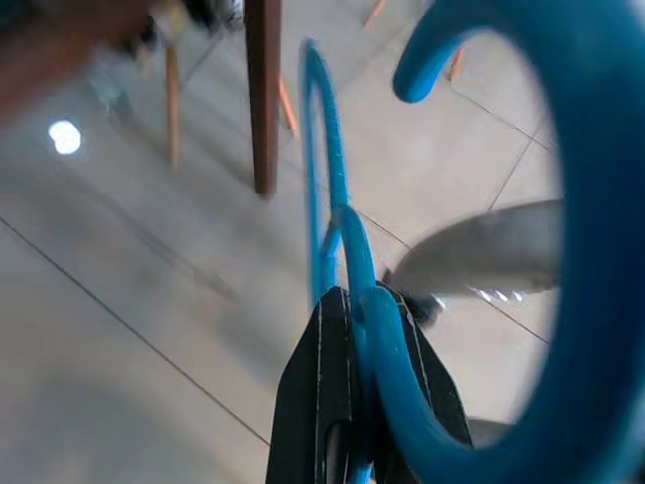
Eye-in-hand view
Question: Give a pixel on the large blue hook, and its distance along the optical axis in m. If it isn't there, say "absent".
Answer: <584, 201>, 0.045 m

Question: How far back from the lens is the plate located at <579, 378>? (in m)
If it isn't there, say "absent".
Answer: absent

Question: Quick one: depth of the counter leg located at <264, 90>? (in m)
If it isn't there, say "absent".
Answer: Somewhere near 0.700 m.

Question: Which one is deeper in the image, the point at <67, 157> or the point at <612, 192>?
Answer: That's the point at <67, 157>.

Question: Range to the point at <405, 468>? (in m)
Answer: 0.061 m.

